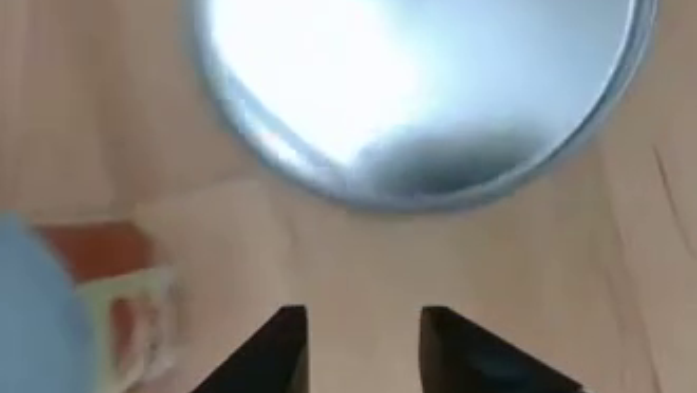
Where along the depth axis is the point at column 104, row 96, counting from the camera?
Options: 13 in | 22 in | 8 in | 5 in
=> 8 in
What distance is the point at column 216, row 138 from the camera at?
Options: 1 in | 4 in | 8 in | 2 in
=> 8 in
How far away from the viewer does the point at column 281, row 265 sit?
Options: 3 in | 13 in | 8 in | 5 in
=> 8 in
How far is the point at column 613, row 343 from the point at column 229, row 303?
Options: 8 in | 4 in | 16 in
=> 4 in
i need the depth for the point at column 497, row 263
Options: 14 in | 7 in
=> 7 in
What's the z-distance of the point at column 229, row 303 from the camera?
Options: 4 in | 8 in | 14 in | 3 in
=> 8 in
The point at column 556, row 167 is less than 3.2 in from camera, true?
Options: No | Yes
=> No
